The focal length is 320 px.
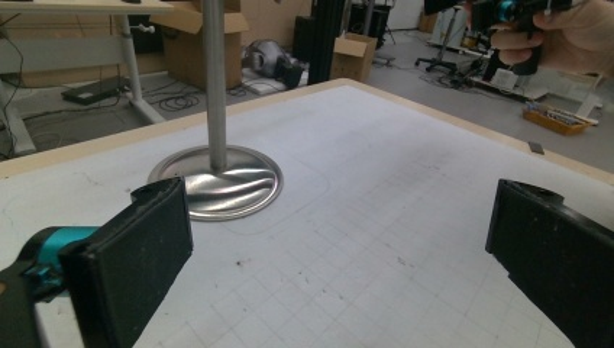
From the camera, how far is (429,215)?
0.35m

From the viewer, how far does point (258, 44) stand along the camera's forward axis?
98.25 inches

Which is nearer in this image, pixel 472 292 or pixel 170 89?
pixel 472 292

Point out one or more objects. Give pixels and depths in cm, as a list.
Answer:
- gridded mat (377,218): 34.0 cm
- stand (215,93): 30.8 cm

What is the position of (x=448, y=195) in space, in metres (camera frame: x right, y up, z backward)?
(0.177, -0.026, -0.394)

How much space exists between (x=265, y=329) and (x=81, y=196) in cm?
23.5

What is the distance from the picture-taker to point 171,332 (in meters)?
0.21

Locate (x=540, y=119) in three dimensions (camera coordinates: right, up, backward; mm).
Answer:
(1889, 441, -2523)

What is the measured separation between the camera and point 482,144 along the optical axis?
0.54 metres

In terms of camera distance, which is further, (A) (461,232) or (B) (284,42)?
(B) (284,42)

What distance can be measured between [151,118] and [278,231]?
166.3 cm

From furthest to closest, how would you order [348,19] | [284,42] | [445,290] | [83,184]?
[348,19] > [284,42] > [83,184] > [445,290]

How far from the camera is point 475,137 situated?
21.76 inches

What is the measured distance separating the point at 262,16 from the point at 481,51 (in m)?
2.68

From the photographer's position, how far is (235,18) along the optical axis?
203.7 centimetres

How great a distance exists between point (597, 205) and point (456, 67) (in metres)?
3.48

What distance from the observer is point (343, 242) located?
0.992 feet

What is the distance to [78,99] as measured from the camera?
6.039 ft
